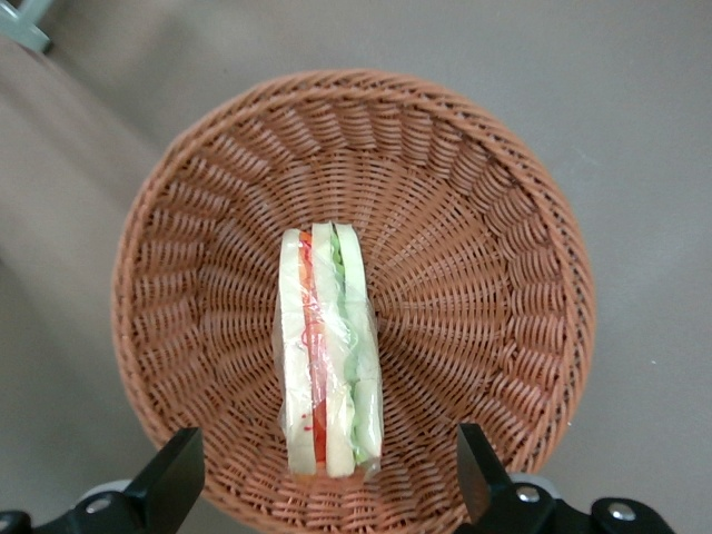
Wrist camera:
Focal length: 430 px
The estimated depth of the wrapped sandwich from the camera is 21.4 centimeters.
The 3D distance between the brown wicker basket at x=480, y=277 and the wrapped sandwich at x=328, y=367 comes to 13.0 centimeters.
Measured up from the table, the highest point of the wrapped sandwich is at 12.5 centimeters.
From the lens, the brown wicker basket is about 28.9 centimeters away.
